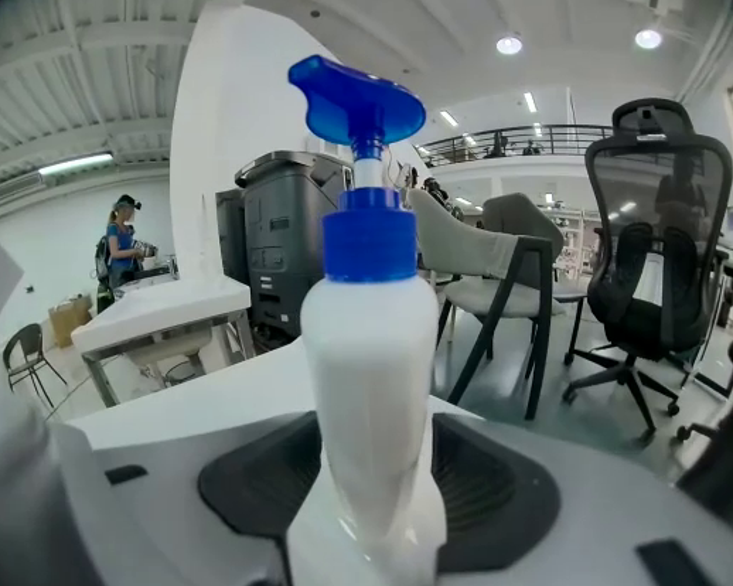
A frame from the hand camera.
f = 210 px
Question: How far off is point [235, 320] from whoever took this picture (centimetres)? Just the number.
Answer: 53.8

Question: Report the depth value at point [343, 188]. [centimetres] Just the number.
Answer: 105.6

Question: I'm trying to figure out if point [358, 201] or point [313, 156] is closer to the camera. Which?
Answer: point [358, 201]

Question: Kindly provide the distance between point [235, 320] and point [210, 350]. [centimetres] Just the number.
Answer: 81.4

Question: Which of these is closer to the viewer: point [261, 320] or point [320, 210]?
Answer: point [320, 210]

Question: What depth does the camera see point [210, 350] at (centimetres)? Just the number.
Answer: 107.2

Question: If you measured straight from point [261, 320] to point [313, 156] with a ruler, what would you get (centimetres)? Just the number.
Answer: 90.9

